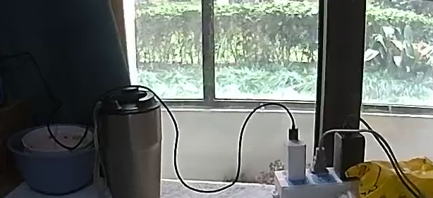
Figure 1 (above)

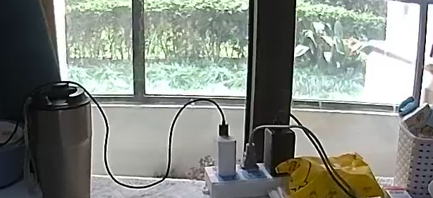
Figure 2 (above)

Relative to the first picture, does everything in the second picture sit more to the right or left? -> Left
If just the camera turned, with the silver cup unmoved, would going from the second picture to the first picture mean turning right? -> No
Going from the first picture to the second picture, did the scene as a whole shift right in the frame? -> No
